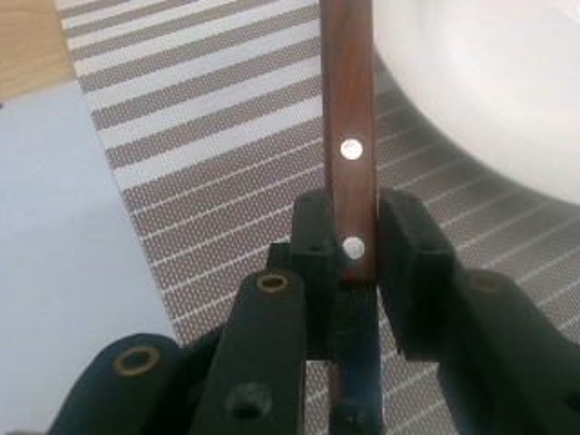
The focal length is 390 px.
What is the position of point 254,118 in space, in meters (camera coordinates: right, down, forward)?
(-0.017, -0.049, 0.196)

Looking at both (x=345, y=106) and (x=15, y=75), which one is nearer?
(x=345, y=106)

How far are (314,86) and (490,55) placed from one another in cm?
10.0

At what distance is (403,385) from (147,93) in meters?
0.180

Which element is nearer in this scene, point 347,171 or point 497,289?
point 497,289

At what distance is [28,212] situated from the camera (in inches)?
6.96

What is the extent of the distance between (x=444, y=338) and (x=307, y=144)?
0.135 m

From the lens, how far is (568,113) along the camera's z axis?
195mm

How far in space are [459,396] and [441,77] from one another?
150 millimetres

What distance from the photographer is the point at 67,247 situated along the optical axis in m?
0.172

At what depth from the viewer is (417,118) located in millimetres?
200

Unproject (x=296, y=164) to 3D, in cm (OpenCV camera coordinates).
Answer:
(0.3, -2.6, 18.9)

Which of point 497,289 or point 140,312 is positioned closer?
point 497,289

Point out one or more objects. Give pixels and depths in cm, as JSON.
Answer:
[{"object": "wooden-handled utensil", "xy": [348, 136], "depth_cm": 9.9}, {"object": "plate", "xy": [564, 89], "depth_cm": 20.1}]

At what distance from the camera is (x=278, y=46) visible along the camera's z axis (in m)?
0.212

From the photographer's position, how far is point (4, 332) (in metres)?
0.160

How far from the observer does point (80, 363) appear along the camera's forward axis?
0.517 ft

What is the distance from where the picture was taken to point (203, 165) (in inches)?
7.36
